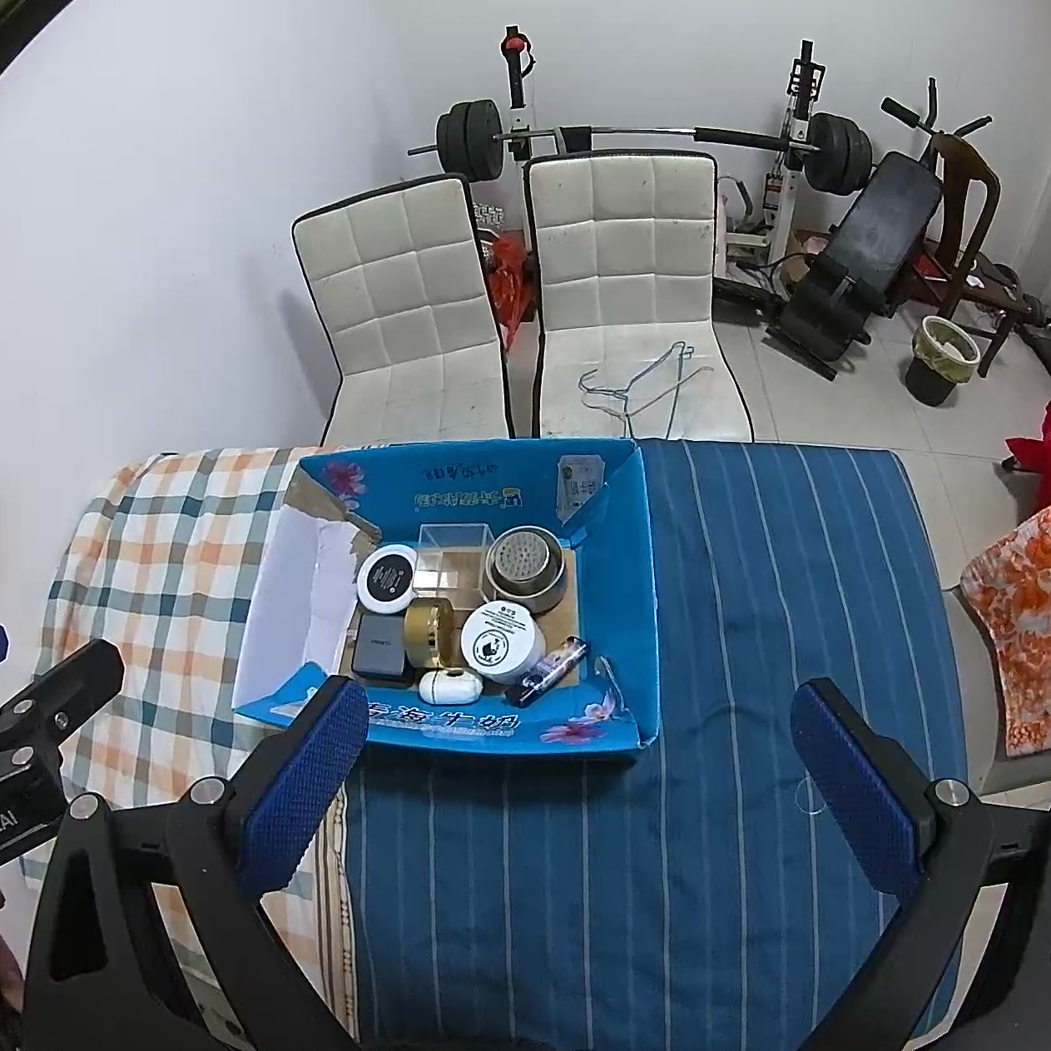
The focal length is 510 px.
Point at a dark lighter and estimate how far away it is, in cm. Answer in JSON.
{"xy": [547, 673], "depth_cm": 42.7}
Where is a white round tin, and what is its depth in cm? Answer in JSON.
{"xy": [501, 640], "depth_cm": 43.3}
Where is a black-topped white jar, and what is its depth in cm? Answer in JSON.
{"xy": [387, 579], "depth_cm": 48.0}
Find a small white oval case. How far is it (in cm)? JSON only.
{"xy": [449, 686], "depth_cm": 41.9}
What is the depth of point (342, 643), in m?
0.475
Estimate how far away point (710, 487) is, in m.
0.546
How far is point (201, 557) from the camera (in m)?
0.540
